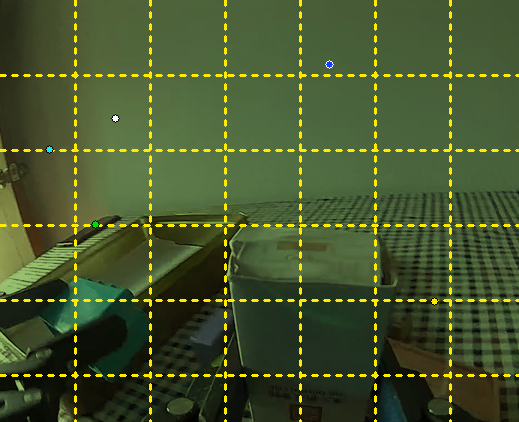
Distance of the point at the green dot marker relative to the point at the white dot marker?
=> 25.4 cm
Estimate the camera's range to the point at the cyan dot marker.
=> 89.0 cm
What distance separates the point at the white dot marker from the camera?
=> 74.8 cm
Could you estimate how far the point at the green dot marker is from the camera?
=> 75.3 cm
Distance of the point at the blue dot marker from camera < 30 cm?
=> no
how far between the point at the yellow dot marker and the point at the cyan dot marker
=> 105.9 cm
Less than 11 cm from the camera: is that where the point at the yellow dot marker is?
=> no
